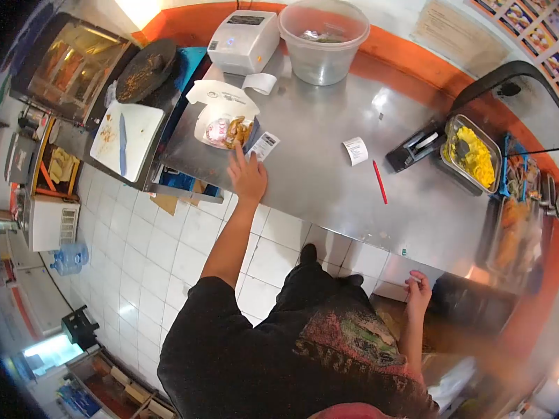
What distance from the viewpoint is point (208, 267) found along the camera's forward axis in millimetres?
458

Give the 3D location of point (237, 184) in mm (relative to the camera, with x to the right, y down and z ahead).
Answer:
(-115, -68, 582)

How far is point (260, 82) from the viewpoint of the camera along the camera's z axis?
61.1 centimetres

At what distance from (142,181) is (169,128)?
0.740 ft

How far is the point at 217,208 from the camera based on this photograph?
1508 mm

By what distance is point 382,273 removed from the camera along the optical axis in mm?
1381

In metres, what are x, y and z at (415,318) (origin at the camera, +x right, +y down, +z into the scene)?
(0.319, 0.270, 0.393)

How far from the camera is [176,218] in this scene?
1.558m

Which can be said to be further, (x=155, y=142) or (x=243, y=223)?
(x=155, y=142)

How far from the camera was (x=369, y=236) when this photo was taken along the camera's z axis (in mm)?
611

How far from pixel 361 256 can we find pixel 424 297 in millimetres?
1044

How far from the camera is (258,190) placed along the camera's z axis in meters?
0.596

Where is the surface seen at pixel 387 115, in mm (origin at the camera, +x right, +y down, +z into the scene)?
(598, -529, 1016)

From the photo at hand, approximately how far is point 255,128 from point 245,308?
1335 millimetres

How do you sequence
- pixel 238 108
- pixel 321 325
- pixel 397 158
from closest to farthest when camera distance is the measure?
pixel 321 325 < pixel 397 158 < pixel 238 108

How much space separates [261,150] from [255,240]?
0.930 meters

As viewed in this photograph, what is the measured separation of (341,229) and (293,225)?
87.2 cm

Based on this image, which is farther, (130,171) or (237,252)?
(130,171)

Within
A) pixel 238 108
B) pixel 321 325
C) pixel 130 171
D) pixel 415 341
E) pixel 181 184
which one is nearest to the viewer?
pixel 321 325

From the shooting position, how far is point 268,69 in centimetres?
68.8

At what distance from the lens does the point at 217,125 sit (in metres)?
0.612

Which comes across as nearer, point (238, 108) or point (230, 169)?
point (230, 169)

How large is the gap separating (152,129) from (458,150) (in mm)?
1161
